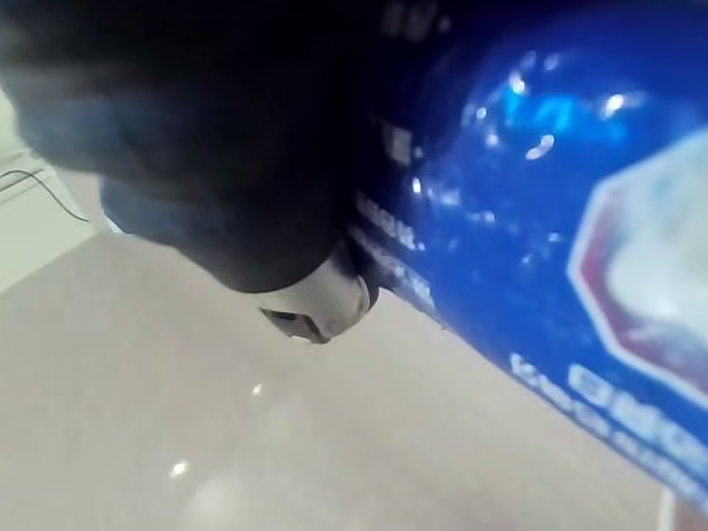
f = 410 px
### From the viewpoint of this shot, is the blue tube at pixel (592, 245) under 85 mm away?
yes

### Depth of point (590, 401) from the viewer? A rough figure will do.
Approximately 66 mm.

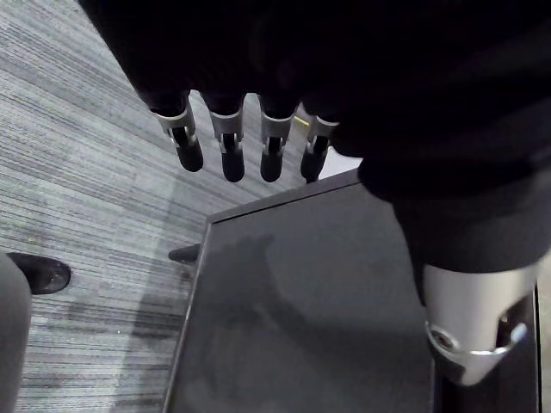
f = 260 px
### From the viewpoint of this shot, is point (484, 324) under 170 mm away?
yes

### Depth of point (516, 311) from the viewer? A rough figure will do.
Approximately 74 mm.

